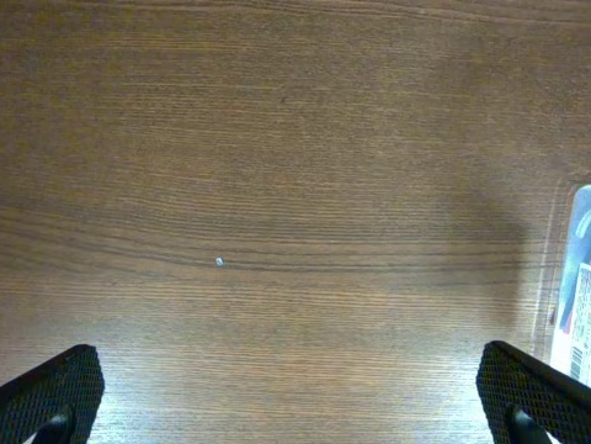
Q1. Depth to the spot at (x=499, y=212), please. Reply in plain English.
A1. The depth of the spot at (x=499, y=212) is 26.9 cm.

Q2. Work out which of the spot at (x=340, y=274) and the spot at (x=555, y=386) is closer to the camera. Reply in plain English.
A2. Of the spot at (x=340, y=274) and the spot at (x=555, y=386), the lower depth value goes to the spot at (x=555, y=386).

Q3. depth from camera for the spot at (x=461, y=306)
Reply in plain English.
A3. The depth of the spot at (x=461, y=306) is 27.9 cm.

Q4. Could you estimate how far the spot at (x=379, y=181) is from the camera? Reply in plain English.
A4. Looking through the camera, the spot at (x=379, y=181) is about 26.6 cm away.

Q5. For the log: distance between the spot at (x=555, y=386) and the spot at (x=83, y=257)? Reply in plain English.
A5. The straight-line distance between the spot at (x=555, y=386) and the spot at (x=83, y=257) is 27.9 cm.

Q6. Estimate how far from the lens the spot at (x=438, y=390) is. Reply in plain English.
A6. Looking through the camera, the spot at (x=438, y=390) is about 28.9 cm away.

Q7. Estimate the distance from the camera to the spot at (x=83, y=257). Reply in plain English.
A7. The spot at (x=83, y=257) is at a depth of 27.3 cm.

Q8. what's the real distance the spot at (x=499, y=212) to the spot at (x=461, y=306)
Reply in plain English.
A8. The distance of the spot at (x=499, y=212) from the spot at (x=461, y=306) is about 6.9 cm.

